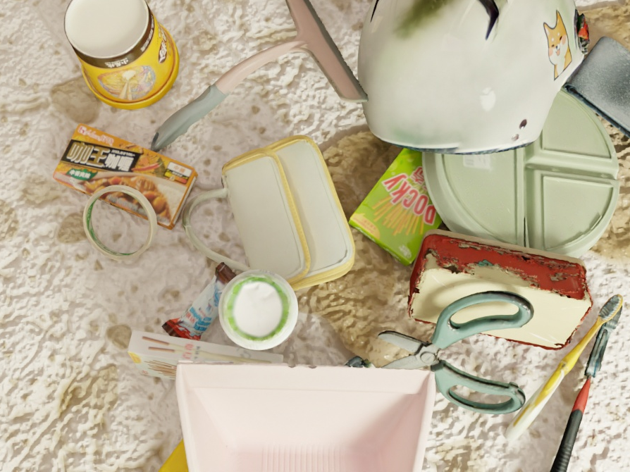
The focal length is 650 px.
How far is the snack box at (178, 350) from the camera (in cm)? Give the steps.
Opposite edges: (130, 336), (283, 362)
Real size across the view: about 16.2 cm
Apparent size = sqrt((283 - 130)^2 + (362 - 336)^2) = 155 px
Distance from the camera = focal length * real size / apparent size = 650 * 16.2 / 155 = 67.9 cm
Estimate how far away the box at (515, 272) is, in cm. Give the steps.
Opposite edges: (412, 271), (590, 309)
Real size across the view: about 18.7 cm
Apparent size = sqrt((590 - 412)^2 + (309 - 271)^2) = 182 px
Distance from the camera = focal length * real size / apparent size = 650 * 18.7 / 182 = 66.8 cm
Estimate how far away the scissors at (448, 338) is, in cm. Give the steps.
Opposite edges: (378, 334), (524, 401)
Real size across the view: about 16.4 cm
Apparent size = sqrt((524 - 378)^2 + (401 - 334)^2) = 161 px
Distance from the camera = focal length * real size / apparent size = 650 * 16.4 / 161 = 66.2 cm
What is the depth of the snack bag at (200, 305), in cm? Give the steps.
Opposite edges: (232, 270), (171, 336)
Real size across the view: about 9.9 cm
Apparent size = sqrt((232 - 171)^2 + (336 - 270)^2) = 90 px
Distance from the camera = focal length * real size / apparent size = 650 * 9.9 / 90 = 71.5 cm
